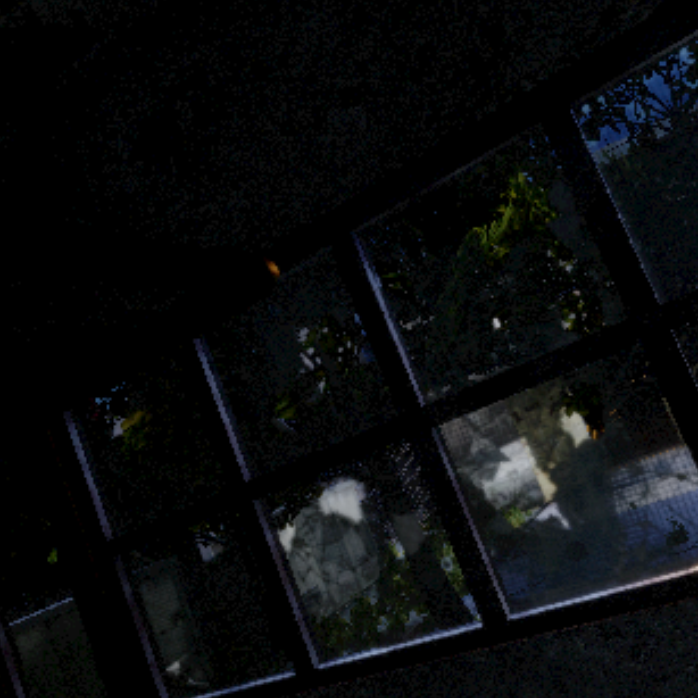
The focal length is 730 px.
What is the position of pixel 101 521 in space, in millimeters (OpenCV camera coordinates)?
(-1719, 1216, 5122)

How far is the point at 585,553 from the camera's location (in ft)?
53.1

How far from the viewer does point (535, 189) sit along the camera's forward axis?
6980 millimetres

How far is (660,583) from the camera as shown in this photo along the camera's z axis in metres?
3.35

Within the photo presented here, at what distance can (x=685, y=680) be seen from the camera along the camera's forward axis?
3.28 meters

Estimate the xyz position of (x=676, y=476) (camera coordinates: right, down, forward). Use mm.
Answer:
(9939, 3881, 21546)

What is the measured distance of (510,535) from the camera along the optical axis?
68.9 ft

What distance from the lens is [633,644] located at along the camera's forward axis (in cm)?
338

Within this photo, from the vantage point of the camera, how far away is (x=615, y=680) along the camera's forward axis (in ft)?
11.3

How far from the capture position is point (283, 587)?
4393 millimetres

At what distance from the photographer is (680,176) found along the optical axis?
1005cm
